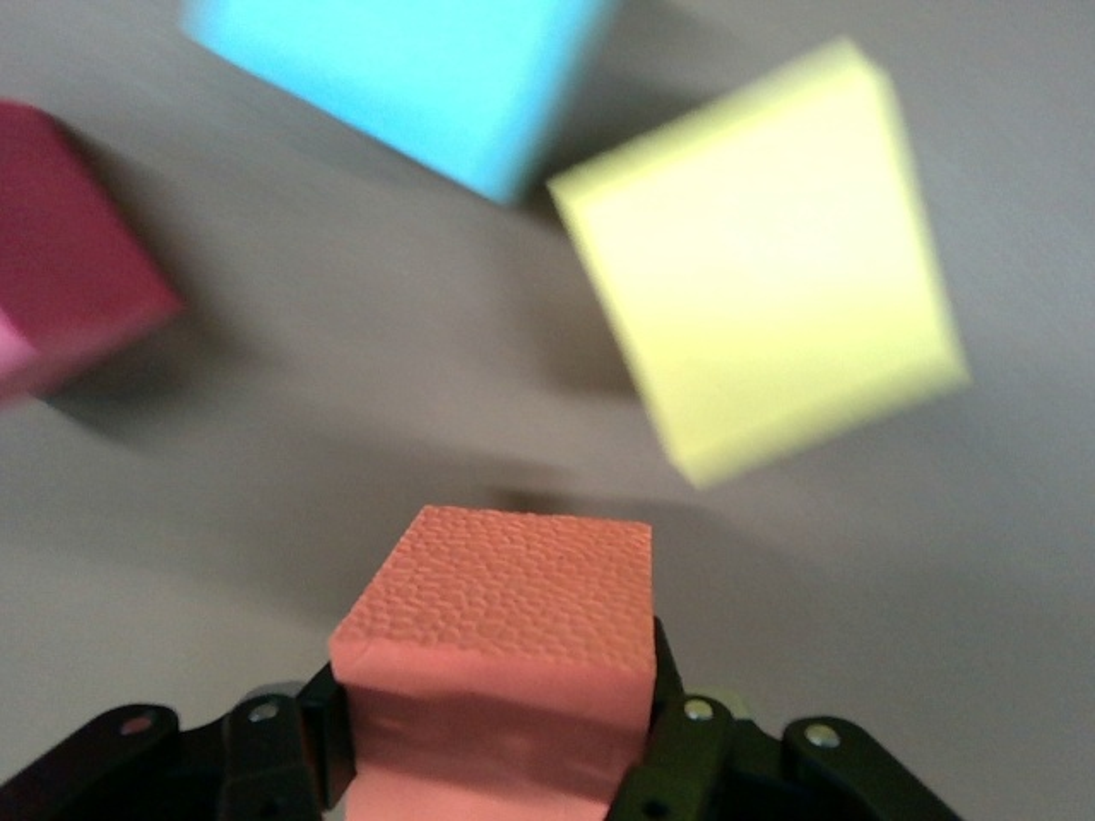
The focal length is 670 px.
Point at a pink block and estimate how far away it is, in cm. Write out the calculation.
Position in the image: (491, 657)
Opposite edges: (332, 664), (654, 664)
Size in the image = 654 - 332 = 322 px
Physical size ~ 5.9 cm
Distance = focal length * physical size / size in the image = 670 * 5.9 / 322 = 12.3 cm
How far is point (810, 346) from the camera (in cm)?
12.9
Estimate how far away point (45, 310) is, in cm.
14.8
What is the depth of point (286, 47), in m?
0.117
